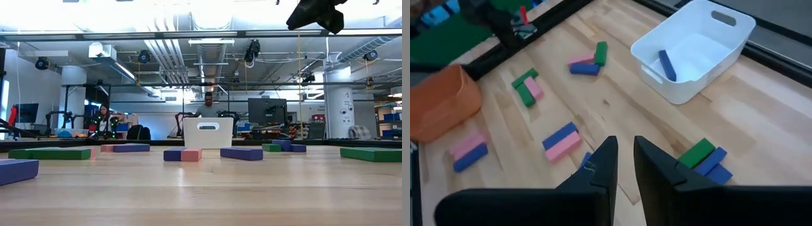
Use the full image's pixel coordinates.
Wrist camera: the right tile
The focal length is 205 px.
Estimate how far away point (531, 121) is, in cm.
47.4
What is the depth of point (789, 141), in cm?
31.5
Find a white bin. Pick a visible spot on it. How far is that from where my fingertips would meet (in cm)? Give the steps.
Where the fingertips would meet: at (629, 146), depth: about 10.9 cm
White bin: at (692, 47), depth: about 45.5 cm
Forward = object depth - fingertip depth = 45.5 - 10.9 = 34.6 cm
Right of the fingertips: about 17.6 cm
Down from the fingertips: about -16.2 cm
Distance = sqrt(forward^2 + right^2 + down^2) = sqrt(34.6^2 + 17.6^2 + (-16.2)^2) = 42.1 cm
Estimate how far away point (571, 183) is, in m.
0.061
